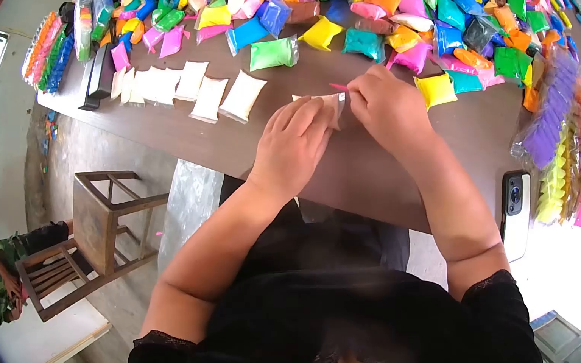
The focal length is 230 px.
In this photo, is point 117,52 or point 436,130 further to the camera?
point 117,52

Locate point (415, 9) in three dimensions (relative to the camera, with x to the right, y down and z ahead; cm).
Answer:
(18.4, -26.1, 24.2)

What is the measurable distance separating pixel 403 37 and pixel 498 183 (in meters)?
0.292

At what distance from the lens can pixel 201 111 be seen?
348mm

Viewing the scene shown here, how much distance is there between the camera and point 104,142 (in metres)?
1.176

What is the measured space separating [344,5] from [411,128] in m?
0.233

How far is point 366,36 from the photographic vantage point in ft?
0.927

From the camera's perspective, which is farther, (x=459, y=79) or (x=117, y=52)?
(x=117, y=52)

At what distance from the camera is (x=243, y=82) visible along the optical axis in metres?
0.326

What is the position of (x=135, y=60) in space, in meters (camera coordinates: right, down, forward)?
(-0.355, -0.264, 0.384)

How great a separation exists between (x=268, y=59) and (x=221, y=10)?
13.6cm

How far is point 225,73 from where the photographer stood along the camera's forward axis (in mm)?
344

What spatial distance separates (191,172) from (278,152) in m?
0.703

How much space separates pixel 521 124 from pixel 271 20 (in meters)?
0.479

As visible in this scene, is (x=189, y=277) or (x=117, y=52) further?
(x=117, y=52)

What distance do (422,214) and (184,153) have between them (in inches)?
15.68

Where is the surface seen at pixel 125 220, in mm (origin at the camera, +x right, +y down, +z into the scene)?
(-1047, 249, 1185)

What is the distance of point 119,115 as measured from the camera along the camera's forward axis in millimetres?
404

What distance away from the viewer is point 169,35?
343mm

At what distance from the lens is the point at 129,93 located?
376 millimetres

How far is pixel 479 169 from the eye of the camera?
28.4 centimetres
